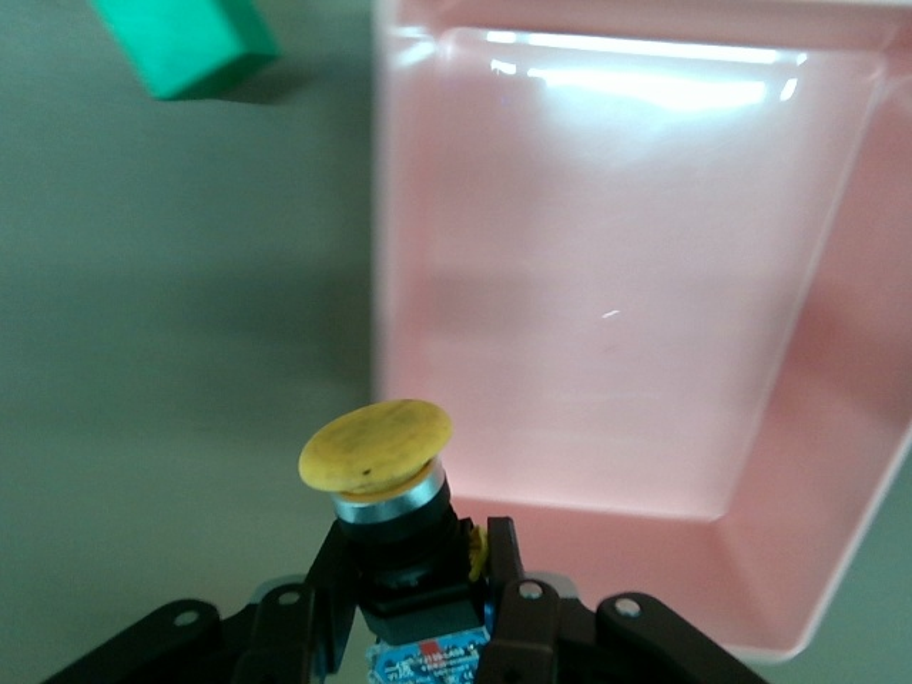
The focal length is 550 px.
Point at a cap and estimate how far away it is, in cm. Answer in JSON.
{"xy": [375, 445], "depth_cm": 13.5}
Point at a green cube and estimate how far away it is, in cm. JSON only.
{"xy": [187, 44], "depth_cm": 24.0}
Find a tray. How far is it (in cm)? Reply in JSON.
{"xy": [599, 327], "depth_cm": 33.6}
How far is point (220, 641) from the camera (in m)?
0.108
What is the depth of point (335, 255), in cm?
32.8
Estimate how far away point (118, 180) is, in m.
0.318
